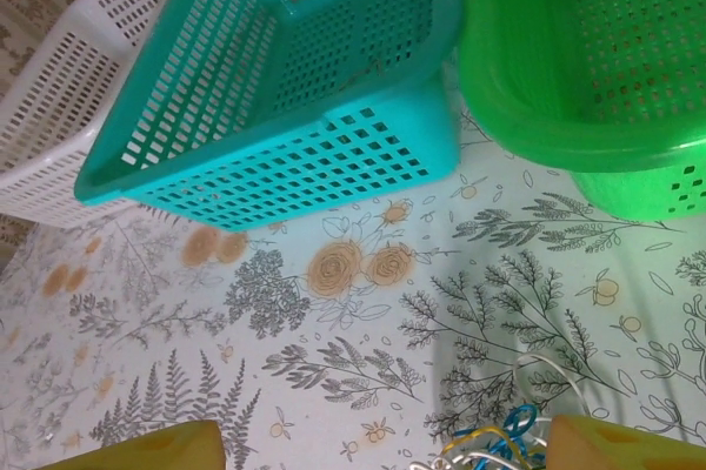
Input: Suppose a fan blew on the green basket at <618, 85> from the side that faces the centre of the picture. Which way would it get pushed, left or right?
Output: right
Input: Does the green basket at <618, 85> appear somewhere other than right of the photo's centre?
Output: no
